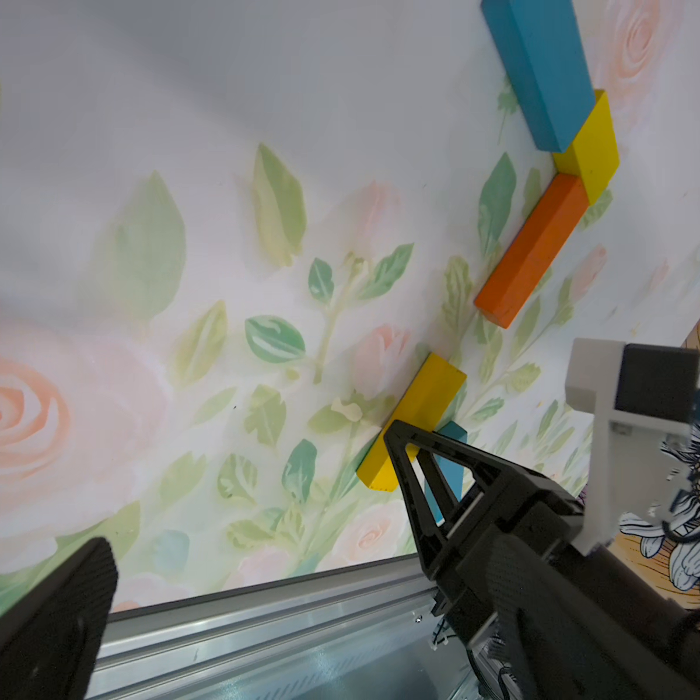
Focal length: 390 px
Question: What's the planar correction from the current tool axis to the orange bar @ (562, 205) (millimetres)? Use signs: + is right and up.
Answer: (150, 49)

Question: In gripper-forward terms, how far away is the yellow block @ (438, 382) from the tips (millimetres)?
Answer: 140

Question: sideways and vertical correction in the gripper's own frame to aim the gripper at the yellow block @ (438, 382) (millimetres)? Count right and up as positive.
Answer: (79, -43)

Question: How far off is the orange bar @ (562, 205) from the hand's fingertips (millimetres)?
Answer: 238

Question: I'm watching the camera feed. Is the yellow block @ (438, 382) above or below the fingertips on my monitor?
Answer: above

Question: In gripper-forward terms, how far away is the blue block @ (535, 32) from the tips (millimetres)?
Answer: 141

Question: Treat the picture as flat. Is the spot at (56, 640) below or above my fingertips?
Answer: below

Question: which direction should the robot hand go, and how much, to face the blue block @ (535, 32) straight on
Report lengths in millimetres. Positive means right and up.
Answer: (97, 122)

